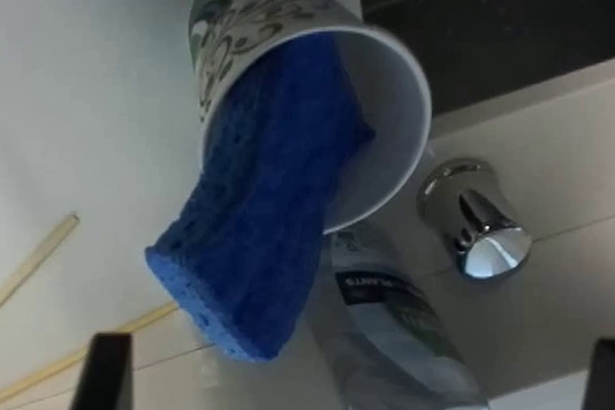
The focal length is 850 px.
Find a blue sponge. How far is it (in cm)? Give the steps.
Location: (235, 256)
Opposite edges: (200, 329), (339, 54)
Span in pixels = √((339 - 200)² + (329 - 54)²) = 308 px
Physical span ≈ 11.0 cm
Distance = focal length × physical span / span in pixels = 850 × 11.0 / 308 = 30.4 cm
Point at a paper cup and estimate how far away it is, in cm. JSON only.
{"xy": [262, 8], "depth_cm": 31.6}
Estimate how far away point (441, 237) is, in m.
0.46
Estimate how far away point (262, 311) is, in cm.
29.8
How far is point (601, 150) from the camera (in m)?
0.47
